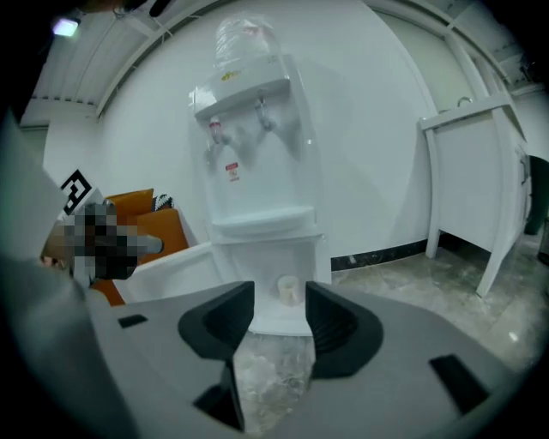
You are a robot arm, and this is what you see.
What's the distance from my viewpoint to the cup near (x=286, y=291)?
17.4 in
Which one is farther, camera-wise: the compartment door near (x=167, y=261) or the spot at (x=268, y=323)?
the spot at (x=268, y=323)
Of the spot at (x=193, y=152) and the spot at (x=300, y=112), which sits deeper in the scene?
the spot at (x=193, y=152)
Tell me if the spot at (x=280, y=334) is beyond 6.9 in from the camera.
yes
Find the distance between the spot at (x=285, y=279) and the camera.
18.0 in
How far do you reckon the spot at (x=268, y=323) is from the compartment door near (x=167, y=261)?
15.0 in
